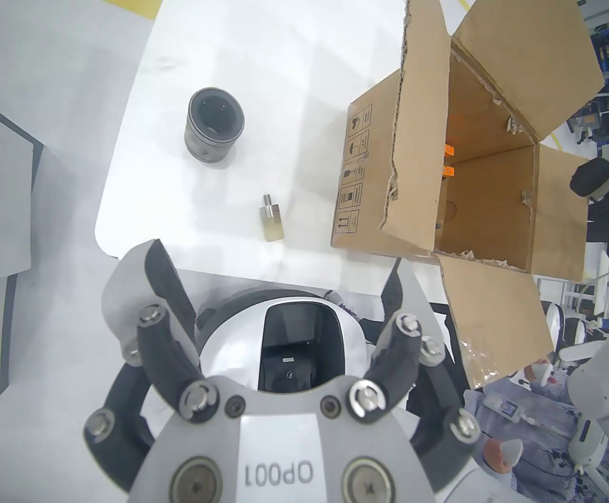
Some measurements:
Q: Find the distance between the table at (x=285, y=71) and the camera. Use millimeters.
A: The camera is 312mm from the table at (x=285, y=71).
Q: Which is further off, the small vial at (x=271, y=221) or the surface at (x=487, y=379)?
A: The more distant is the small vial at (x=271, y=221).
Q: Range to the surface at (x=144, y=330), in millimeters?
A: Its depth is about 75mm.
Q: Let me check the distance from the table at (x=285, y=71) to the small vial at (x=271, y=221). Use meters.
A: Looks like 0.215m.
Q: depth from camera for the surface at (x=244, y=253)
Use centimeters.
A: 29.9cm or so.
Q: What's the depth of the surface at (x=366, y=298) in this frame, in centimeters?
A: About 121.2cm.
